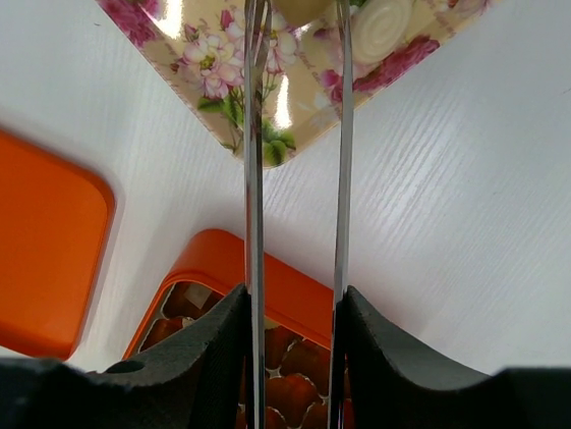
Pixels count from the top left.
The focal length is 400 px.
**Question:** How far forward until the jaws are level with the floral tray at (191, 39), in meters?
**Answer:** 0.140 m

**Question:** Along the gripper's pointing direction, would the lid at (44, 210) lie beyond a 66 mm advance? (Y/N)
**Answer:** Y

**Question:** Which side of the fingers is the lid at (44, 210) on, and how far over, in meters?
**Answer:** left by 0.178 m

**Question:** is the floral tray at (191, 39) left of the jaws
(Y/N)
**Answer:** Y

